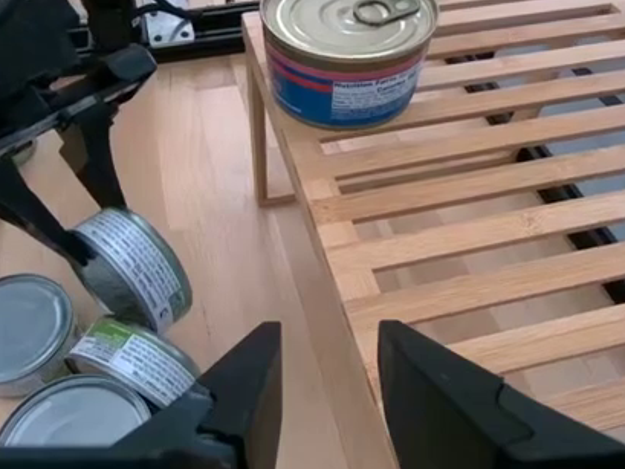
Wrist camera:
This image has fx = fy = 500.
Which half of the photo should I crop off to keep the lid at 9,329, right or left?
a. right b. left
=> a.
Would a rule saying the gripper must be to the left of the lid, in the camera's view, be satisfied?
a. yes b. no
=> b.
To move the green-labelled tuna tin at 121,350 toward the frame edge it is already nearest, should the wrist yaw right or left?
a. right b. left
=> a.
